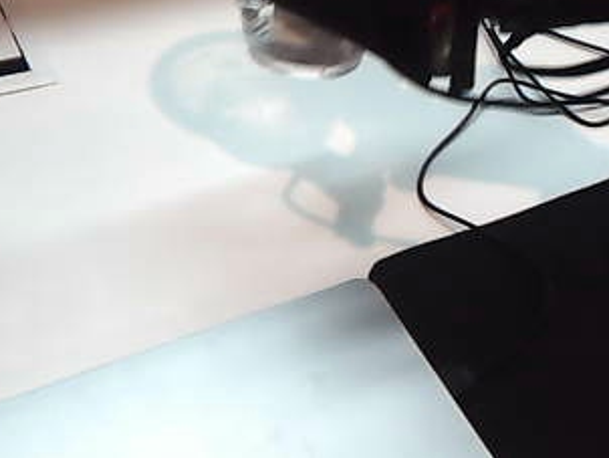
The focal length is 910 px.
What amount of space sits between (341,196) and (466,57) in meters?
0.145

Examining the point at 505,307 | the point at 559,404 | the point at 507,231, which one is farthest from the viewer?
the point at 507,231

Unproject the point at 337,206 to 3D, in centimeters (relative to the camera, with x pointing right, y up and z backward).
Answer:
(1.8, 1.2, -50.5)

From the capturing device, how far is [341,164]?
0.528 meters

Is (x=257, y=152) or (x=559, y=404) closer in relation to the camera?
(x=559, y=404)

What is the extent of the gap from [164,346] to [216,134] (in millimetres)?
162

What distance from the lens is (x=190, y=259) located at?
46.9 centimetres

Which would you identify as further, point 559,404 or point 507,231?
point 507,231

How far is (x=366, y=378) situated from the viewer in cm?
41.2

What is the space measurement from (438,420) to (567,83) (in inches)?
11.42

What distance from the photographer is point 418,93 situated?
0.577 meters

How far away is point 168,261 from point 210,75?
0.149m

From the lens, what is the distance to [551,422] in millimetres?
421

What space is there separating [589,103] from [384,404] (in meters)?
0.283

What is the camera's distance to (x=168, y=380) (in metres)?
0.400

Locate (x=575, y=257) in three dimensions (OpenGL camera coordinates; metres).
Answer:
(0.146, -0.015, -0.493)

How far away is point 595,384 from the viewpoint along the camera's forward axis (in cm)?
43.9

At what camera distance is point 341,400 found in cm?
40.3

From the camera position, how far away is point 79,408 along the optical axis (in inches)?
15.18

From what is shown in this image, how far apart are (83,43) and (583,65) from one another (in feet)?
1.041

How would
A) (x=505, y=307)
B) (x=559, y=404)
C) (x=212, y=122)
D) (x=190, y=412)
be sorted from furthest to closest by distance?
(x=212, y=122), (x=505, y=307), (x=559, y=404), (x=190, y=412)

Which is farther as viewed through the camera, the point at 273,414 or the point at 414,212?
the point at 414,212

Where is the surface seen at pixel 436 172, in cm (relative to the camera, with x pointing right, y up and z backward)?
(7.7, 3.3, -53.1)
